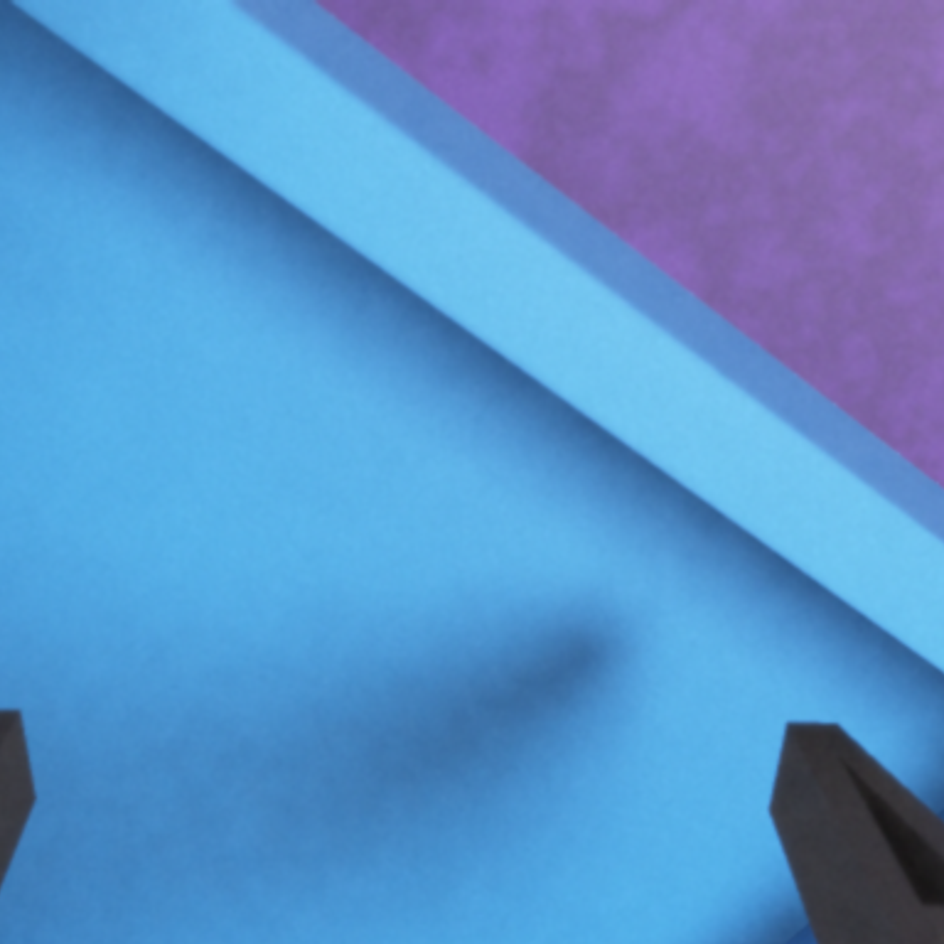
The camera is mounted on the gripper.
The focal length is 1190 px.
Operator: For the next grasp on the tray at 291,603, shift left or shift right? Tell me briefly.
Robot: left
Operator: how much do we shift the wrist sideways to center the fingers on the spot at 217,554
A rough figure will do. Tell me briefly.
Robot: Looks like 21 millimetres to the left.
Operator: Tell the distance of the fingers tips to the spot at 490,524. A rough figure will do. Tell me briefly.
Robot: roughly 33 millimetres
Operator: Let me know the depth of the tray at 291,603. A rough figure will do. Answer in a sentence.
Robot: The tray at 291,603 sits about 134 millimetres away.
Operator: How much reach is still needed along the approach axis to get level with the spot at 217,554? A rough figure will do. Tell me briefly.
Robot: 31 millimetres in the pointing direction.
